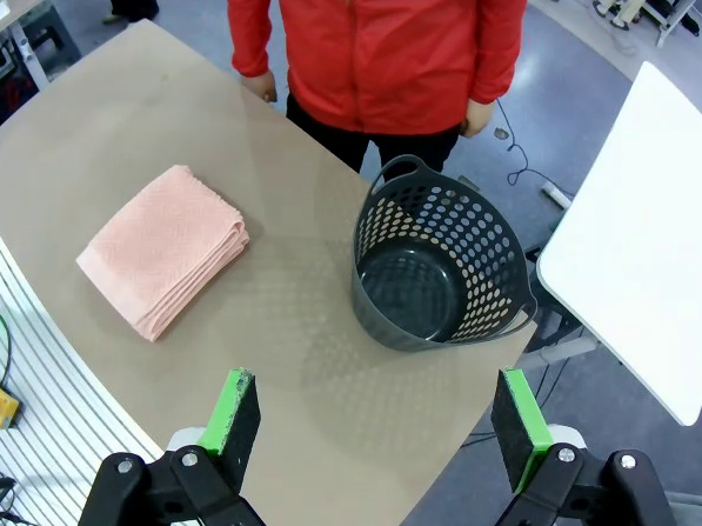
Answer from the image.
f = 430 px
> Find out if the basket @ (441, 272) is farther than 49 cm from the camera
Yes.
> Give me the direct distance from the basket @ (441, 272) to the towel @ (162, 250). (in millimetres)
482 mm or so.
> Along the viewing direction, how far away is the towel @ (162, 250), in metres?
0.645 m, roughly.
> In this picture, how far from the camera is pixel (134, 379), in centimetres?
Maybe 61.7 cm.
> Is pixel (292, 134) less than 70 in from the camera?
Yes.
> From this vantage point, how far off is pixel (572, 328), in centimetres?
Maybe 140.9 cm.
